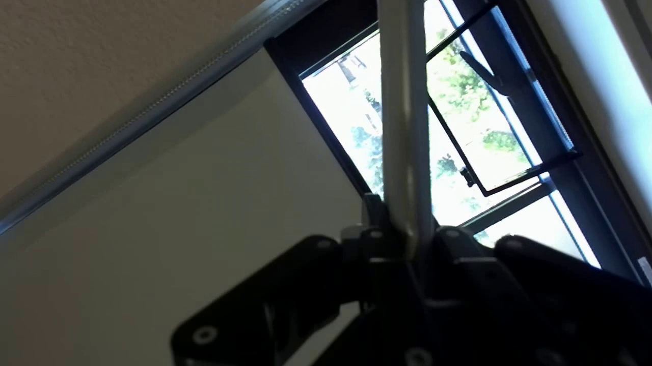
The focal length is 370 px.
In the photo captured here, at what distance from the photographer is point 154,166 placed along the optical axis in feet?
1.791

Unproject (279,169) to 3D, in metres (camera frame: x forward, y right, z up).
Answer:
(0.528, -0.069, 0.021)

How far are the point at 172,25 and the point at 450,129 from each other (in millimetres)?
386

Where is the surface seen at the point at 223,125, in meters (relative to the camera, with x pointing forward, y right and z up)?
(0.523, -0.147, 0.082)

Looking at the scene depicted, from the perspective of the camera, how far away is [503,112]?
556mm

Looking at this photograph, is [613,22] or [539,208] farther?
[539,208]

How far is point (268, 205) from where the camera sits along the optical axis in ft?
1.775

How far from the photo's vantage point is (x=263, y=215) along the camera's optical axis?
54.5 cm

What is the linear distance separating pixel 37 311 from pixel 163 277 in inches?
9.30

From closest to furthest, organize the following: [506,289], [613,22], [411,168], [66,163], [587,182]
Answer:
[506,289] → [411,168] → [613,22] → [66,163] → [587,182]

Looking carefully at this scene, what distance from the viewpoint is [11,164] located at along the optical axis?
477mm

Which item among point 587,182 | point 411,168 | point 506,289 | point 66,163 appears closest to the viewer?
point 506,289

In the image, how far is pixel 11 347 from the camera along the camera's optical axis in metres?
0.642

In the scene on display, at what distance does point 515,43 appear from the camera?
1.687 feet

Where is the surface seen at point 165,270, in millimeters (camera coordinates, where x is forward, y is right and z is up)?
(581, -254, -134)

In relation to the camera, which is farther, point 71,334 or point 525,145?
point 71,334

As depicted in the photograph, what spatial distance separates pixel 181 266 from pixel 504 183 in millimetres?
501

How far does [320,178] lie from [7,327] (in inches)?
23.55

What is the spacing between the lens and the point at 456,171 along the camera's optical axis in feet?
1.928

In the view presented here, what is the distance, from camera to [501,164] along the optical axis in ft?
1.820

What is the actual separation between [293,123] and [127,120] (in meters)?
0.217

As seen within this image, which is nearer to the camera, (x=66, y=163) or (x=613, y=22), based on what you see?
(x=613, y=22)

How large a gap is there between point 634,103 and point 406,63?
45.9 centimetres
